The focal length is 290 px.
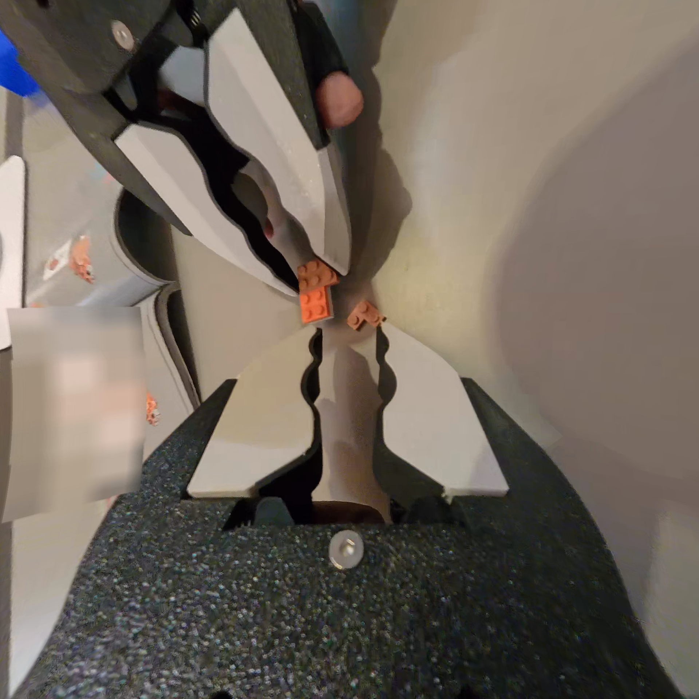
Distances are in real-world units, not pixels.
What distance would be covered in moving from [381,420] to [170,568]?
0.170ft

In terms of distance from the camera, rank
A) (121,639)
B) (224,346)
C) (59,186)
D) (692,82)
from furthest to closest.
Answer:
(59,186) → (224,346) → (692,82) → (121,639)

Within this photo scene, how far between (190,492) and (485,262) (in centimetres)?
14.2

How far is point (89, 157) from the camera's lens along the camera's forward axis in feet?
0.937

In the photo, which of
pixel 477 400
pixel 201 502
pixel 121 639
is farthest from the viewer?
pixel 477 400

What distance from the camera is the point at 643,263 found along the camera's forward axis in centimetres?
11.4

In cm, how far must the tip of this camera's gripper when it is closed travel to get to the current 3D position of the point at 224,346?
10.0

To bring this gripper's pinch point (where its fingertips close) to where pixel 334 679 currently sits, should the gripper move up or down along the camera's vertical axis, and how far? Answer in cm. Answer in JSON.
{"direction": "down", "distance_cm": 5.2}

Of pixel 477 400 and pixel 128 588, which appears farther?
pixel 477 400

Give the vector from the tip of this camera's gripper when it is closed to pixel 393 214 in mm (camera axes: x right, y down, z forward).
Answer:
(24, -63, 13)

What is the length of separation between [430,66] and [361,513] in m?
0.236

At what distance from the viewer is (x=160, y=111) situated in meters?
0.120

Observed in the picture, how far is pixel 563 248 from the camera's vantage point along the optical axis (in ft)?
0.410

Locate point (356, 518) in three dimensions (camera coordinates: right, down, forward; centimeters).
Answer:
(0.3, 8.8, 15.2)

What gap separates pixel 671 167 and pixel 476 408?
0.416ft

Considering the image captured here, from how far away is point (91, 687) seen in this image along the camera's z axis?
0.037 meters

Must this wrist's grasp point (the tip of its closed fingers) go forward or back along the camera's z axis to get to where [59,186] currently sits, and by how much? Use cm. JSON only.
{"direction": "forward", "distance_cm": 16.1}

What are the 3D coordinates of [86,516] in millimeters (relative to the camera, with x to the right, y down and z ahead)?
(-218, 138, 243)

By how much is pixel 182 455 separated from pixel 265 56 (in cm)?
11.8

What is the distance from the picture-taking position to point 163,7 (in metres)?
0.083

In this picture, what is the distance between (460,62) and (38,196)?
433 mm

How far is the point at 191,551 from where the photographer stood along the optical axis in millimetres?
50

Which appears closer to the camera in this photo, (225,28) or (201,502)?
(201,502)

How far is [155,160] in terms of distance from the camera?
11.6 centimetres

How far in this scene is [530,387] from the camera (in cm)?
12.6

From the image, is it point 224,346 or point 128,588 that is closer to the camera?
point 128,588

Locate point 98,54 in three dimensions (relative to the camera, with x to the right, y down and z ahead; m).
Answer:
(-0.080, -0.094, 0.093)
